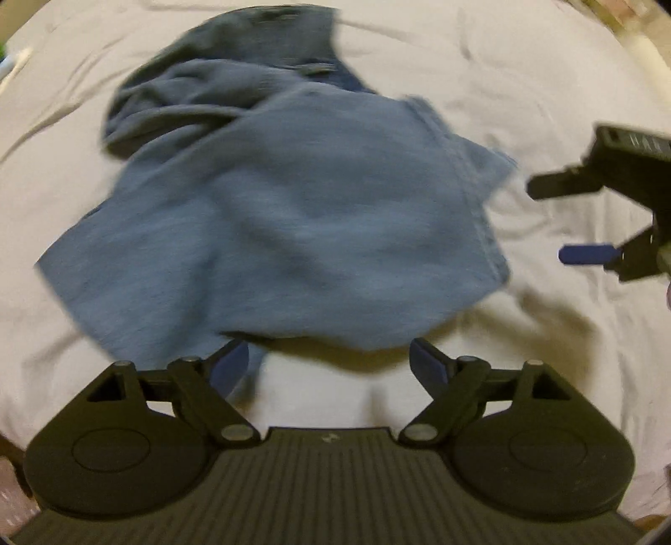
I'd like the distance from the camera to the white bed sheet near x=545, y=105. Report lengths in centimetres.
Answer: approx. 39.0 cm
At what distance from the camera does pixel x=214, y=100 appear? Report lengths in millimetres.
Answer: approx. 246 mm
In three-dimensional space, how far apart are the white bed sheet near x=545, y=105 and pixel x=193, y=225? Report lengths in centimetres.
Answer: approx. 54.8 cm
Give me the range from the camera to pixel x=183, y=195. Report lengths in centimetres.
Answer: approx. 21.5 cm
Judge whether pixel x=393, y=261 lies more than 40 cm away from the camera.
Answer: no
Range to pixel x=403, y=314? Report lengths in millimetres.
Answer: approx. 201 mm
